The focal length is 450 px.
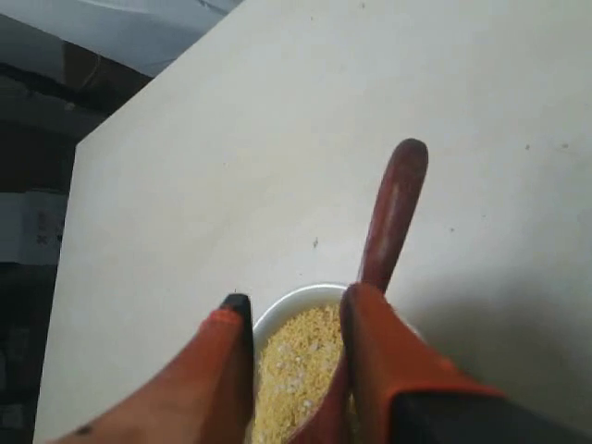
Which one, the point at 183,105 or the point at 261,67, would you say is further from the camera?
the point at 183,105

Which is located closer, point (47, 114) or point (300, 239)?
point (300, 239)

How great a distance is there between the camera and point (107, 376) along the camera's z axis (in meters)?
0.457

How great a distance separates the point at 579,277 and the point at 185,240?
304mm

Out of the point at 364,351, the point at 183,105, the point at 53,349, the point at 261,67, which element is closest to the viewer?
the point at 364,351

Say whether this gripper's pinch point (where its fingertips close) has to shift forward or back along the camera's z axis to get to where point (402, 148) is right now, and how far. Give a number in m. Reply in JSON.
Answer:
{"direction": "forward", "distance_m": 0.048}

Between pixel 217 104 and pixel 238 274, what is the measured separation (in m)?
0.157

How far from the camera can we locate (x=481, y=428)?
60 mm

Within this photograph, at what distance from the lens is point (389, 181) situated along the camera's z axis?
0.165 m

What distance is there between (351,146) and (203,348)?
0.202 metres

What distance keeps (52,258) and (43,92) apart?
71.2cm

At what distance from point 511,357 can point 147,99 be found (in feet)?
1.513

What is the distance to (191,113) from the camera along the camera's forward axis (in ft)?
1.430

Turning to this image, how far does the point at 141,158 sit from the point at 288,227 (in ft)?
0.882

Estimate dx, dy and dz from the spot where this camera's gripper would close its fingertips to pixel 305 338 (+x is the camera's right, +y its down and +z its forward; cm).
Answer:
(0.3, 2.8, 8.6)

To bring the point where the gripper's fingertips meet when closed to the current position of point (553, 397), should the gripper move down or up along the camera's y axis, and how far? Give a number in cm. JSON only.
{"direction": "down", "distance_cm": 4.0}

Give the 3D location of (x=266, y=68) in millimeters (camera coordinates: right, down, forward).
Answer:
(-22, -104, 356)

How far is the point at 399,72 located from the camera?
0.845ft

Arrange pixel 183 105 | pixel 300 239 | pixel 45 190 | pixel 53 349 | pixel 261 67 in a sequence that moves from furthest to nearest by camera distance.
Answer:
pixel 45 190
pixel 53 349
pixel 183 105
pixel 261 67
pixel 300 239

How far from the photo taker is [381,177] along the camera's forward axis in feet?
0.830

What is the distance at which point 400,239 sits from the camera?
0.163 m

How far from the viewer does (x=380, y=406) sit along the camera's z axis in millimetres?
83

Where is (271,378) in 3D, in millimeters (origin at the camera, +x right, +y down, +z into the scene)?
(-11, 83, 216)

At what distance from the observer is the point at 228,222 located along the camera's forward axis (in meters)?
0.354

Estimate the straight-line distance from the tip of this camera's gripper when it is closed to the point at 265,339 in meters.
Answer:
0.109

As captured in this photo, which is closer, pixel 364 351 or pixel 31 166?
pixel 364 351

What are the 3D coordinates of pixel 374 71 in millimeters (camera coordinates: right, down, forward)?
(47, -78, 271)
